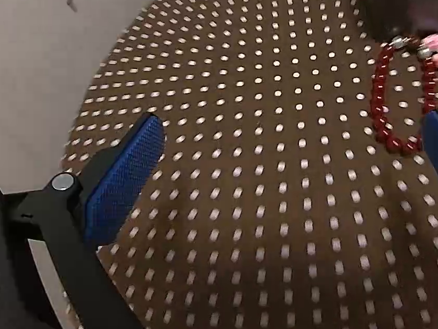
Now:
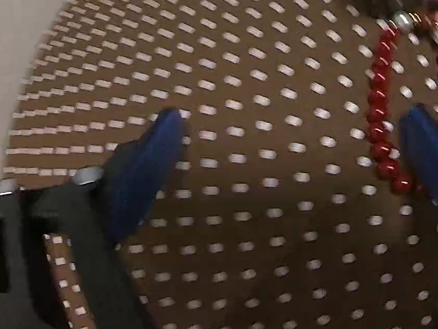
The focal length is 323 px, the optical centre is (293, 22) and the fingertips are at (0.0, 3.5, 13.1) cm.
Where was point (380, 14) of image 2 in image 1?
[383, 38]
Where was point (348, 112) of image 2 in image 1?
[356, 101]
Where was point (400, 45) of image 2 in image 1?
[395, 58]
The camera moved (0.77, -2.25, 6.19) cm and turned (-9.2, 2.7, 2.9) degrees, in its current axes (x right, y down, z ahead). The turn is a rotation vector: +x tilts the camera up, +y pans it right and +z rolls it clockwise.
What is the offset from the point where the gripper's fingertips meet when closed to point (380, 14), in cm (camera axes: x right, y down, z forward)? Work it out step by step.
Same point in image 1: (383, 38)
Lens distortion: small
Corrected for the turn = (383, 38) rotated by (9.2, -2.7, -2.9) degrees = (367, -18)
Disparity in y = -18 − 14 = -32 px
Pixels from centre = -18 − 22 = -40 px
Depth = (focal length × move down − pixels from centre × move ahead) / disparity = (323 × (-2.25) − (-40) × 6.19) / (-32) = (-726.75 − (-247.6)) / (-32) = -479.15 / (-32) = 15.0 cm
Right of the camera ≈ 4.2 cm
Down from the camera ≈ -0.4 cm
From the fingertips = (right, down, depth) − fingertips = (4.2, -0.4, 15.0) − (0.0, 3.5, 13.1) = (4.2, -3.9, 1.9) cm
Between the fingers? no
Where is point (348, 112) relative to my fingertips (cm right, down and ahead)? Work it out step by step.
Same point in image 1: (356, 101)
Lens distortion: small
Corrected for the turn = (356, 101) rotated by (9.2, -2.7, -2.9) degrees = (341, 44)
Disparity in y = 44 − 112 = -68 px
Pixels from centre = 44 − 22 = 22 px
Depth = (focal length × move down − pixels from centre × move ahead) / disparity = (323 × (-2.25) − 22 × 6.19) / (-68) = (-726.75 − 136.18) / (-68) = -862.93 / (-68) = 12.7 cm
Right of the camera ≈ 2.2 cm
Down from the camera ≈ 3.7 cm
From the fingertips = (right, down, depth) − fingertips = (2.2, 3.7, 12.7) − (0.0, 3.5, 13.1) = (2.2, 0.2, -0.4) cm
Between the fingers? maybe
